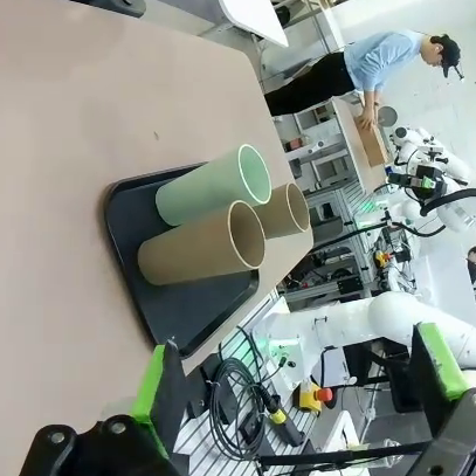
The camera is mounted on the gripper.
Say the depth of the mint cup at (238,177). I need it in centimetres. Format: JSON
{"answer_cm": 55.3}
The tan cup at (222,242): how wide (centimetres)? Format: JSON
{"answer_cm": 7.1}
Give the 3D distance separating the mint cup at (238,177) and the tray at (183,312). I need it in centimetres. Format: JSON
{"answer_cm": 22.2}
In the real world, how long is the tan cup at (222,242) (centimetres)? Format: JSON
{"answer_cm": 17.2}
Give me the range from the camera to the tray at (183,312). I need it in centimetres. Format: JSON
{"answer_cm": 61.3}
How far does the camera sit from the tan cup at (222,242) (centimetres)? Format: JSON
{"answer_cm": 48.7}
